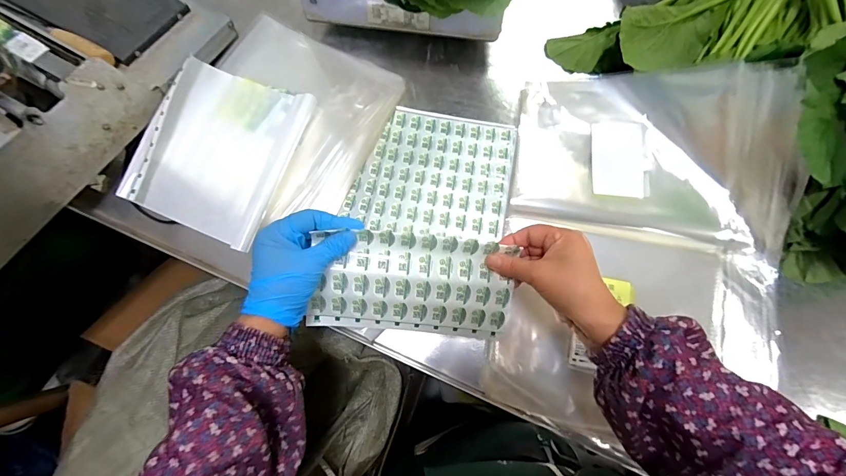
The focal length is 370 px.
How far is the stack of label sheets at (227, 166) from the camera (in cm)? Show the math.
Endpoints: (252, 80), (183, 225)
Actual size ≈ 20.9 cm
Size in the image = √((252 - 183)² + (225 - 80)²) = 161 px
Depth = focal length × actual size / size in the image = 370 × 20.9 / 161 = 48.0 cm
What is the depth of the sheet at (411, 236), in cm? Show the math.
Endpoints: (411, 110), (412, 330)
Actual size ≈ 25.8 cm
Size in the image = √((412 - 411)² + (330 - 110)²) = 220 px
Depth = focal length × actual size / size in the image = 370 × 25.8 / 220 = 43.4 cm
